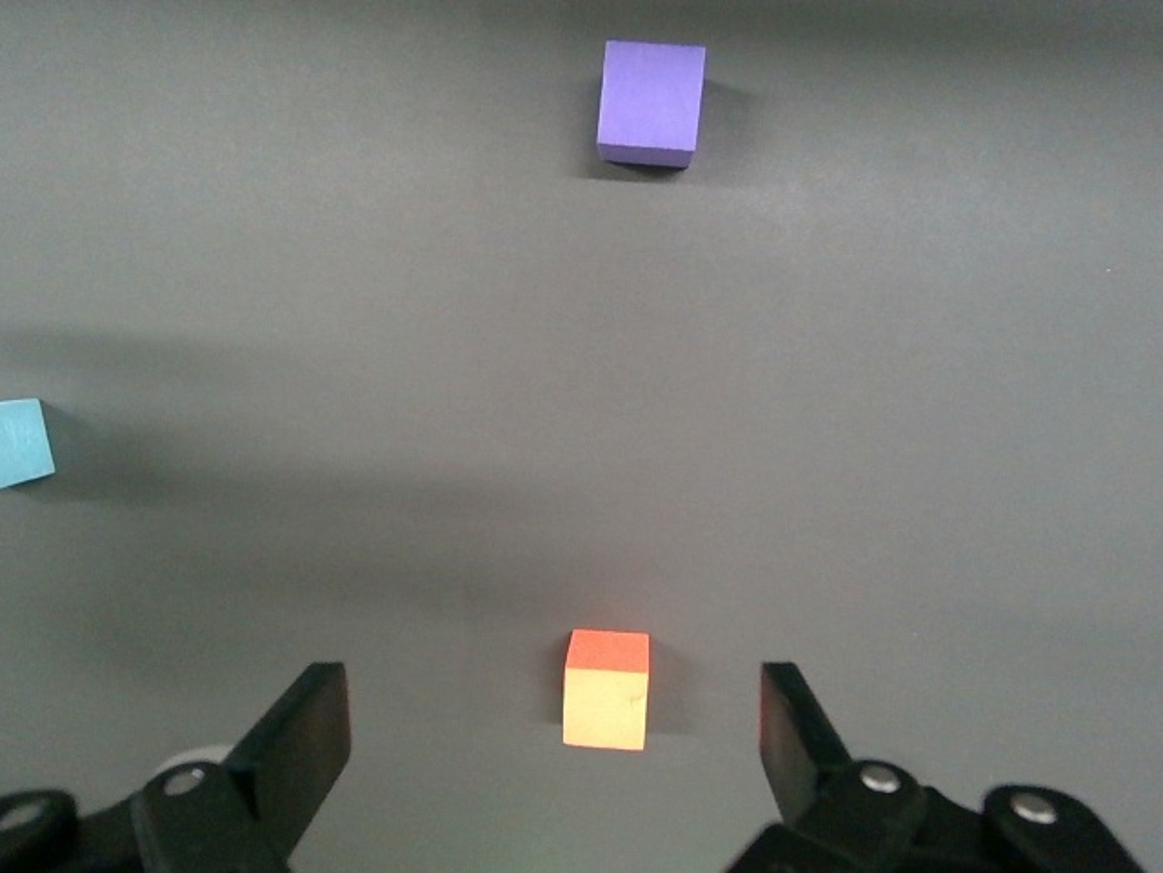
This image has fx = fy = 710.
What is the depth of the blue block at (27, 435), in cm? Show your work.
Actual span ≈ 6.4 cm
Edge pixels: (27, 399), (27, 481)
Span in the image = 481 − 399 = 82 px
Depth = focal length × actual span / span in the image = 710 × 6.4 / 82 = 55.4 cm
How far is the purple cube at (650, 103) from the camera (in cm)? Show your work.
Actual span ≈ 6.0 cm
Edge pixels: (602, 99), (698, 107)
Span in the image = √((698 − 602)² + (107 − 99)²) = 96 px
Depth = focal length × actual span / span in the image = 710 × 6.0 / 96 = 44.4 cm
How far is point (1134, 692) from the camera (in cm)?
53.4
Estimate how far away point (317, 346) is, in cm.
53.0
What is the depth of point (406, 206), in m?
0.51
